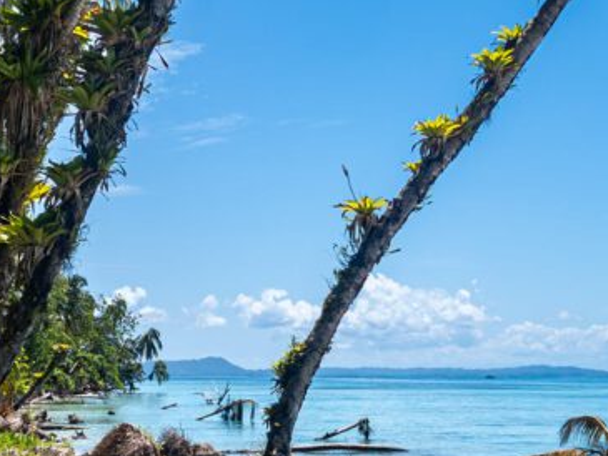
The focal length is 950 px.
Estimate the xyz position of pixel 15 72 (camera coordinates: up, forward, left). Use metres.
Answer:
(1.52, 9.12, 2.82)

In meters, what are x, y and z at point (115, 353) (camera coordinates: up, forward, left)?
(-6.75, 50.15, 10.15)

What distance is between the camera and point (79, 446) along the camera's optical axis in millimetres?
33219

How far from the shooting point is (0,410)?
25165mm

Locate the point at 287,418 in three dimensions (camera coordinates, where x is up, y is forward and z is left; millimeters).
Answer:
(-2322, 11483, 221)

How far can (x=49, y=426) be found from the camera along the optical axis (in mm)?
39396

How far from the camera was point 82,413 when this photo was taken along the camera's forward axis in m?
55.0

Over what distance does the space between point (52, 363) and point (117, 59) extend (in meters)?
13.3

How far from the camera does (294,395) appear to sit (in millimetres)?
11392

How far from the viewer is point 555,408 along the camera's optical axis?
76.3 m

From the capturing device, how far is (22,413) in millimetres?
32536

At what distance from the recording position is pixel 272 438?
11.4 meters

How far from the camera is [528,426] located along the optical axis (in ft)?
169
